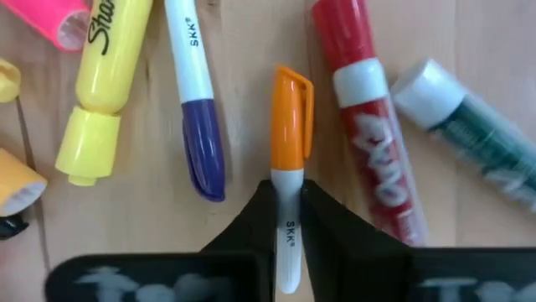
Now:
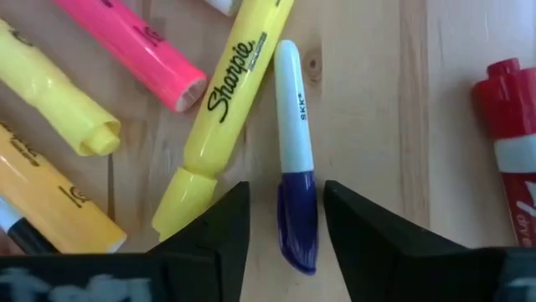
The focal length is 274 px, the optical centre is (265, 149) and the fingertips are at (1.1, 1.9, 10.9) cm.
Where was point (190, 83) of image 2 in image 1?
[69, 15]
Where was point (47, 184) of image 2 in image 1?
out of view
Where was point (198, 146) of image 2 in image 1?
[88, 83]
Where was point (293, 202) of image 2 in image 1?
[193, 130]
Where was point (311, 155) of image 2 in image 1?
[209, 83]
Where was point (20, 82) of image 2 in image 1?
out of view
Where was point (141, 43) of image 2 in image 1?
out of view
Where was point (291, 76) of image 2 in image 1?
[177, 0]
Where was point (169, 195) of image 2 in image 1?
[68, 136]
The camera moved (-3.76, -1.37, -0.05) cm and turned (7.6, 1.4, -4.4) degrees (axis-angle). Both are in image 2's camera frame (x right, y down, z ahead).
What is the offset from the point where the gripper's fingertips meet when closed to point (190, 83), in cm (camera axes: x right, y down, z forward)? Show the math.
Match in image 1: (69, 15)
Lens distortion: small
With the camera's turn undone = (69, 15) rotated by (-7.6, -1.4, 4.4) degrees = (79, 42)
Disparity in x = 79 - 190 = -111 px
Pixels from centre = 79 - 265 = -186 px
Depth = (focal length · move right - pixels from centre · move ahead) / disparity = (274 · (-3.76) - (-186) · (-0.05)) / (-111) = (-1030.24 - 9.3) / (-111) = -1039.54 / (-111) = 9.4 cm
Right of the camera = (x - centre x) · depth / focal length = (190 - 265) · 9.4 / 274 = -2.6 cm
Down from the camera = (y - centre y) · depth / focal length = (83 - 149) · 9.4 / 274 = -2.3 cm
Offset = (right, down, depth) - fingertips = (-2.6, -2.3, 9.4) - (1.1, 1.9, 10.9) = (-3.7, -4.2, -1.5) cm
Would closing now pinch that exact spot? no
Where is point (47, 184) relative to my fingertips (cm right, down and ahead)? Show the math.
Match in image 1: out of view, so can't triangulate
Depth ≈ 9.3 cm
Right of the camera ≈ -7.6 cm
Down from the camera ≈ 1.2 cm
Offset = (right, down, depth) - fingertips = (-7.6, 1.2, 9.3) - (1.1, 1.9, 10.9) = (-8.7, -0.7, -1.6) cm
Would closing now pinch that exact spot? no
